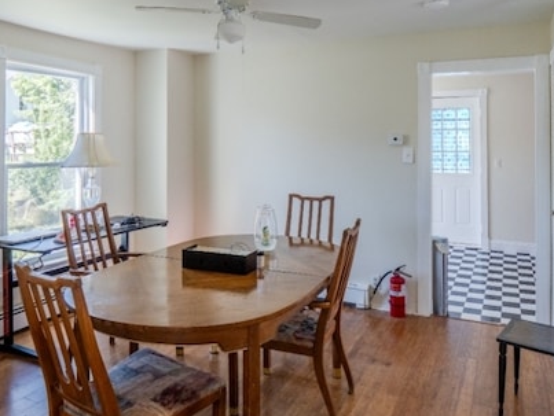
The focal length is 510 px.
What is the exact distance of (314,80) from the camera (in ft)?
15.7

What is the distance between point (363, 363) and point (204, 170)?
2.68 m

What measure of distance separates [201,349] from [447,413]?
1.65 m

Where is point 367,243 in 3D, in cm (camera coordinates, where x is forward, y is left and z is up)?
(461, -79, -32)

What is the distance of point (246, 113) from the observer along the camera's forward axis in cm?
506

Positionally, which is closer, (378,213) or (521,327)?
(521,327)

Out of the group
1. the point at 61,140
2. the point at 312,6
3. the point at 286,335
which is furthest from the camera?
the point at 61,140

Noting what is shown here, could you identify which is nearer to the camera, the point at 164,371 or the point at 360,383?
the point at 164,371

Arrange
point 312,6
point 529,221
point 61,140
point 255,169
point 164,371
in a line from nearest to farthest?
point 164,371
point 312,6
point 61,140
point 255,169
point 529,221

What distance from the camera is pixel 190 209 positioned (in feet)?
17.0

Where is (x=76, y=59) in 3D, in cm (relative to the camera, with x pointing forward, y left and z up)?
(429, 168, 124)

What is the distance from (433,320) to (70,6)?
3.56 m

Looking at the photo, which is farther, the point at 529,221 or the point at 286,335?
the point at 529,221

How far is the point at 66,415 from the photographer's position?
69.3 inches

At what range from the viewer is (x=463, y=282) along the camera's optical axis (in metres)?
5.60

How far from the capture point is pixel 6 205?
12.1 feet

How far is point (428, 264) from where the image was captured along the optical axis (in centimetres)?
442

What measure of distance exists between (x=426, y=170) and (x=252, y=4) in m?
1.99

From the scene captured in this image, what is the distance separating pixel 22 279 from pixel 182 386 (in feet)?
2.36

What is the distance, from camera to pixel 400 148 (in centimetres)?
449

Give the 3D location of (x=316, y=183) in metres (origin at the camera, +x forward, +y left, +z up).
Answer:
(4.80, -0.35, 0.22)

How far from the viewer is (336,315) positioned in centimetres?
269

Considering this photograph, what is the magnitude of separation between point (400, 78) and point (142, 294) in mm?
3208
